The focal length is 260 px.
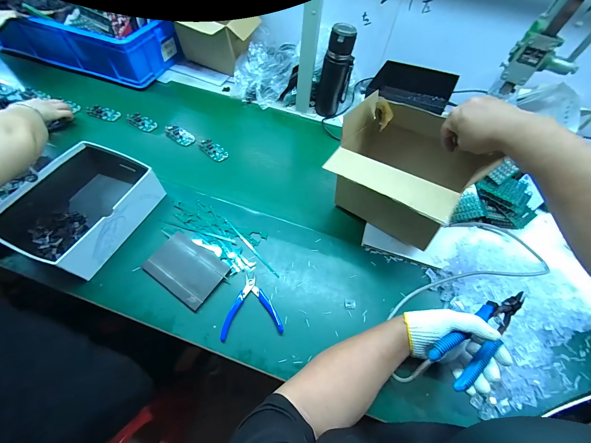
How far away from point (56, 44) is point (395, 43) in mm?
1070

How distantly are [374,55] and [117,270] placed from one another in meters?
0.987

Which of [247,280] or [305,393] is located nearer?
[305,393]

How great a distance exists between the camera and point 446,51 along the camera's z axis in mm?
745

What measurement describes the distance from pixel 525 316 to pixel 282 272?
45.0cm

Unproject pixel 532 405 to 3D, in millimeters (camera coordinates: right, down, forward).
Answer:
(400, 311, 431)

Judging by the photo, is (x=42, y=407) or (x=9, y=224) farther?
(x=9, y=224)

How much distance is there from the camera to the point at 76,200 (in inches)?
23.14

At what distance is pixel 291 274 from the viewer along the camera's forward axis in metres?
0.530

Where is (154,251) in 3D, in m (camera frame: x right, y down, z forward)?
(-0.291, 0.062, 0.526)

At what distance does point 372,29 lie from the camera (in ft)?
2.699

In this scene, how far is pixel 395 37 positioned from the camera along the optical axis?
2.679 ft

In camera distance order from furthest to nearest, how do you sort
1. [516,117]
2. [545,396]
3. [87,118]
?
1. [87,118]
2. [545,396]
3. [516,117]

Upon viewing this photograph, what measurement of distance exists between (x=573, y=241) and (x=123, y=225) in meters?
0.723

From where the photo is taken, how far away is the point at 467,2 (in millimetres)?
654

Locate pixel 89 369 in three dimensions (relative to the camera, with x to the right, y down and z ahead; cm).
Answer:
(-42.3, 30.3, 52.3)

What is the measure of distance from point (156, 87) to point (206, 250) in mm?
655

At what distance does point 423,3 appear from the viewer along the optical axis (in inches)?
28.42

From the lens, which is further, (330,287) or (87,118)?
(87,118)

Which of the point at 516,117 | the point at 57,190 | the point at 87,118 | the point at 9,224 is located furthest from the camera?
the point at 87,118

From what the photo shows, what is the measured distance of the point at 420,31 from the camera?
2.521 feet

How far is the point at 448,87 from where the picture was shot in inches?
31.33

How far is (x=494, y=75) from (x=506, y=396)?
29.03 inches
